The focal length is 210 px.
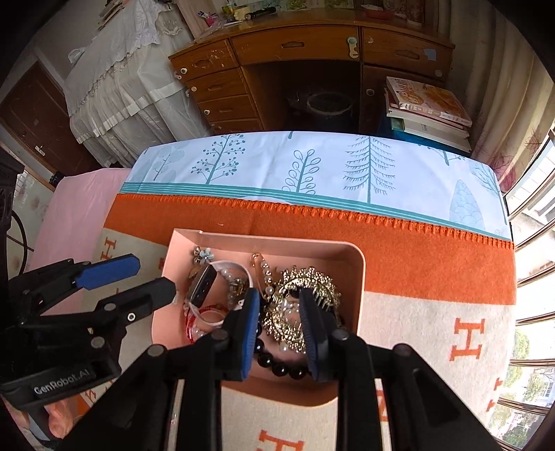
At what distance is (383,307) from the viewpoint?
6.68 inches

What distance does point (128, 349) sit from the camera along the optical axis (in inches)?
8.25

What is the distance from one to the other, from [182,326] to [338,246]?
0.181 m

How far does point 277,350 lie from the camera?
0.174 meters

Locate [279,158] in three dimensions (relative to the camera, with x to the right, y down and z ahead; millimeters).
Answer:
(1, -104, 263)

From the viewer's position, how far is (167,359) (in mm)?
63

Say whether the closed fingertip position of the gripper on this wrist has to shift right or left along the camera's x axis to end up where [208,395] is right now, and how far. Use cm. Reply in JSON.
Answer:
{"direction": "left", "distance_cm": 2.2}

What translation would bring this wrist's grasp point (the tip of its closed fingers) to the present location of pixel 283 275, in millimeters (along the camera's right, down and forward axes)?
(3, -5, 51)

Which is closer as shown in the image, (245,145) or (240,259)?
(240,259)

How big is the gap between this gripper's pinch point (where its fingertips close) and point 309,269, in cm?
5.1

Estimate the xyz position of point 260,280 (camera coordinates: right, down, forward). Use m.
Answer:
(-0.017, 0.039, 0.199)

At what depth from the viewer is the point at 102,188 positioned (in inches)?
23.70

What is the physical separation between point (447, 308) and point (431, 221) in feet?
0.307

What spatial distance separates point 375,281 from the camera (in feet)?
0.590

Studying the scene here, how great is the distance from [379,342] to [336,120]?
101.8cm

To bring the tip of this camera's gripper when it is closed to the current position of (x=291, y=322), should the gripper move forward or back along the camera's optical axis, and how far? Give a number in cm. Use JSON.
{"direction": "forward", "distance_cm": 4.7}

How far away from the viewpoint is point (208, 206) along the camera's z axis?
0.844 feet

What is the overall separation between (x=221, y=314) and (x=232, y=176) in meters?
0.175

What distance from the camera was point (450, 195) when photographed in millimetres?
189

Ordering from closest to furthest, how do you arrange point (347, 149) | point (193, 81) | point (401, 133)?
1. point (347, 149)
2. point (401, 133)
3. point (193, 81)

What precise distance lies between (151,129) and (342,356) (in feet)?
4.751

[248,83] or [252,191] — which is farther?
[248,83]

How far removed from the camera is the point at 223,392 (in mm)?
170

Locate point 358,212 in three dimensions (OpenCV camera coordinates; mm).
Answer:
(82, -27, 207)

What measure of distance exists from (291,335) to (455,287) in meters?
0.170

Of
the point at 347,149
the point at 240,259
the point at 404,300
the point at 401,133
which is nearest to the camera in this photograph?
the point at 404,300

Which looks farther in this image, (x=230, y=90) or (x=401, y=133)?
(x=230, y=90)
